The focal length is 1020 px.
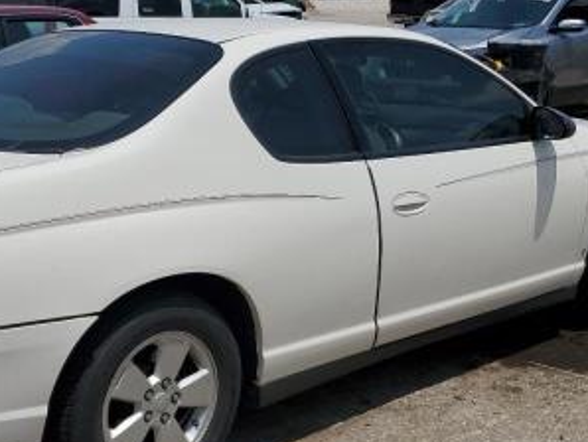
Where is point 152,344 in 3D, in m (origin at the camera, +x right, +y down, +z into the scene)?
(-0.44, 0.39, 3.16)

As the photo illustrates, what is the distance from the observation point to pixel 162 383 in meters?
3.22

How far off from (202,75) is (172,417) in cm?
114

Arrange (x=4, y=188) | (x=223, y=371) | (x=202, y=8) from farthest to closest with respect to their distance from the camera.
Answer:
1. (x=202, y=8)
2. (x=223, y=371)
3. (x=4, y=188)

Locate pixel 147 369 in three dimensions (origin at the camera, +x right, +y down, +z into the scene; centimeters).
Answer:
(-47, 47, 321)

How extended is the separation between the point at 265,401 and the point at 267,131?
3.11 ft

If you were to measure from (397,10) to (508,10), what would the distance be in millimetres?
10319

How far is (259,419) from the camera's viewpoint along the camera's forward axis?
13.4ft

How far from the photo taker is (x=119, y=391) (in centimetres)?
310

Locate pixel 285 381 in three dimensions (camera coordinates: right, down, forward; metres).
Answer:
(-0.03, 0.57, 3.62)

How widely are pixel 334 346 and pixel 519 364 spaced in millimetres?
1376

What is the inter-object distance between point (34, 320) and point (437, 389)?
7.03 ft

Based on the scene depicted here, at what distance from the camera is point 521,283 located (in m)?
4.54

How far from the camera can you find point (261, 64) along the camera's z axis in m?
3.64

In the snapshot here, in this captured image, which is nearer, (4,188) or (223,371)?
(4,188)

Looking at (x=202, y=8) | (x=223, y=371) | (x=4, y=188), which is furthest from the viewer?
(x=202, y=8)

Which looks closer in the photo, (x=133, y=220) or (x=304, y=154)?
(x=133, y=220)

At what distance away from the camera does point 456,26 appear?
1163cm

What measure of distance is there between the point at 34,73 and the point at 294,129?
100 cm

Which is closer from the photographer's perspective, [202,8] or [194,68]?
[194,68]

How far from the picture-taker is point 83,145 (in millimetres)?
3132

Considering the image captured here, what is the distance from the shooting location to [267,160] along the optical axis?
3.48 m

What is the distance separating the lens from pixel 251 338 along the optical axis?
3.50m
